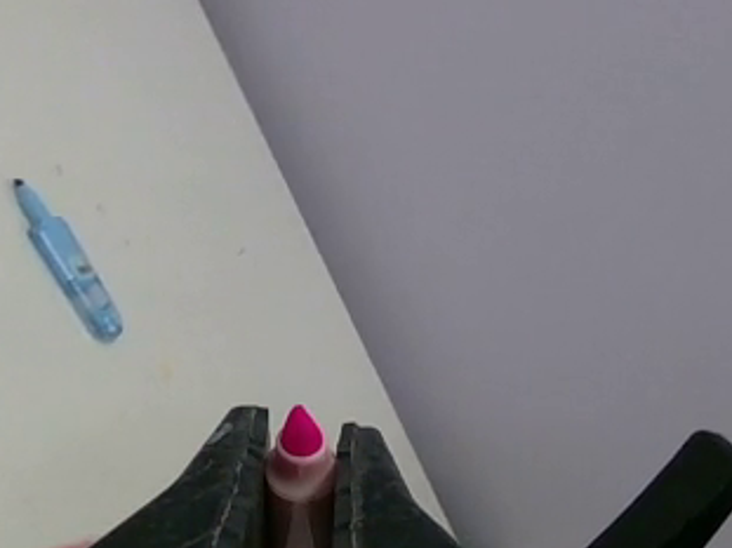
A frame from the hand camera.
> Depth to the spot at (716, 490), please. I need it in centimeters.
26 centimeters.
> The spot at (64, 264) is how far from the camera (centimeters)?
56 centimeters.
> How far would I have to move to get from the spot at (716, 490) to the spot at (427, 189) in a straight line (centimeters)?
61 centimeters.
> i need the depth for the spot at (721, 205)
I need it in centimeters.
74 centimeters.
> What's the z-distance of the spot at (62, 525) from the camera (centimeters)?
47 centimeters.
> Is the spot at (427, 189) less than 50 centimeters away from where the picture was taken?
No.
